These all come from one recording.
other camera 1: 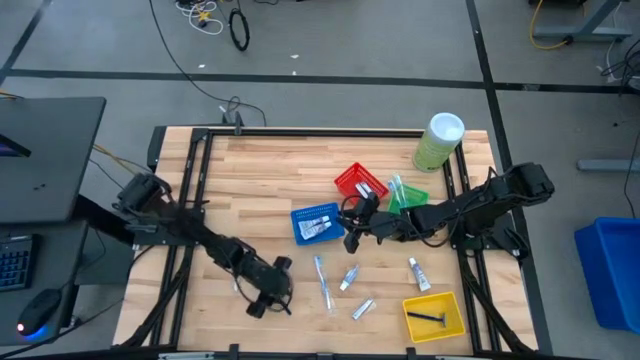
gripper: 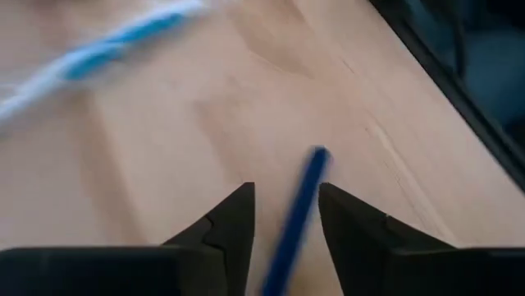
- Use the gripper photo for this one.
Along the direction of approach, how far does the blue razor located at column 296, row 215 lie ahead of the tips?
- 0.6 in
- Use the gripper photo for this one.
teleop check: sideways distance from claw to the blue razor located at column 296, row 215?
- 0.2 in right
